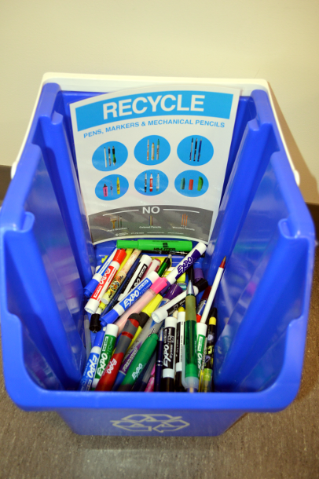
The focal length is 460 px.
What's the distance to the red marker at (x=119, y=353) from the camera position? Roughly 51.6 cm
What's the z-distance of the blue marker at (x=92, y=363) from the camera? Roughly 52.8 cm
